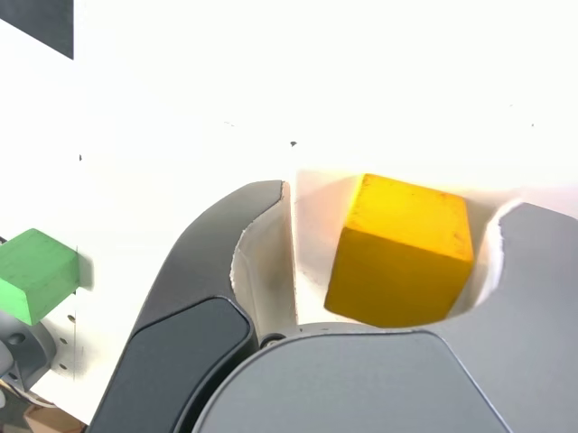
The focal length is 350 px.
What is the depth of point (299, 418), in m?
0.05
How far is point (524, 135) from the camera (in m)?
0.12
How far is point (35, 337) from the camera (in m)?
0.32
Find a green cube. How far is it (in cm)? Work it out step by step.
Position in the image: (39, 266)
Opposite edges: (39, 232), (39, 319)
Size in pixels = 319 − 232 = 87 px
Physical size ≈ 5.9 cm
Depth = focal length × physical size ÷ size in pixels = 350 × 5.9 ÷ 87 = 23.7 cm
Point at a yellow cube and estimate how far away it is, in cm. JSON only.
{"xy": [404, 257], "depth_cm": 10.6}
